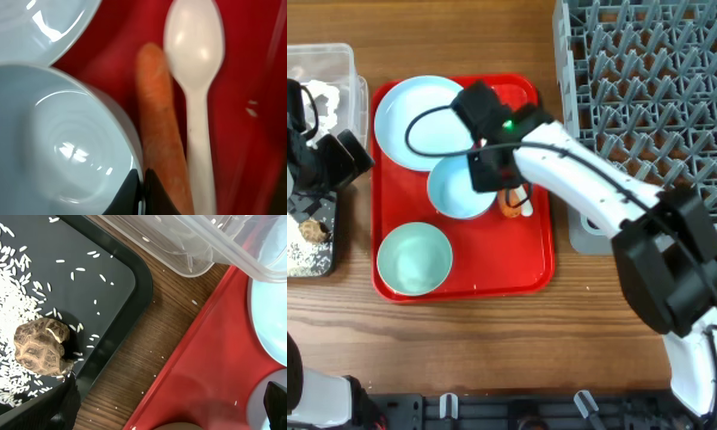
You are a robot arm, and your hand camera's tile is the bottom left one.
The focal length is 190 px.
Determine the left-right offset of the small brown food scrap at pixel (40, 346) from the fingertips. left 9.4 cm
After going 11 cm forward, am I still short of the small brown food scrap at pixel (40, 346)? no
